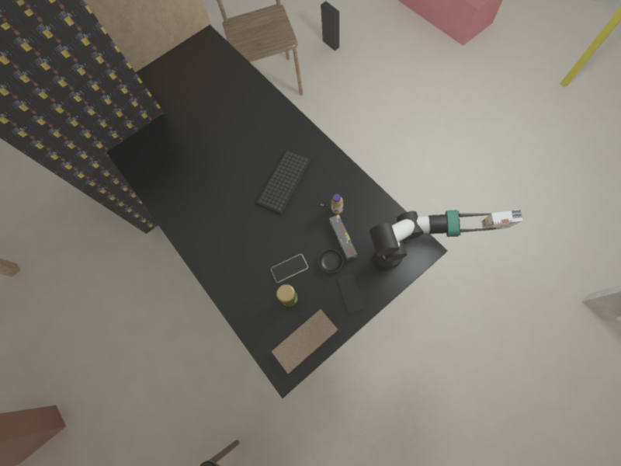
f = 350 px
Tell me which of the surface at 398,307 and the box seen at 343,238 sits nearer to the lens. The box seen at 343,238 is closer.
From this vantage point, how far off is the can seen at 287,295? 1.3 meters from the camera.
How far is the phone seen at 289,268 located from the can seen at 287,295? Around 0.2 meters, point to point.
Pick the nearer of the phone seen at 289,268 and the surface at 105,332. Pretty sure it's the phone seen at 289,268.
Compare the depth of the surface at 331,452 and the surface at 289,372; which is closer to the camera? The surface at 289,372.
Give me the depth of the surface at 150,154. Somewhere near 1.7 meters.
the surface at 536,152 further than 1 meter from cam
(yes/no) Yes.
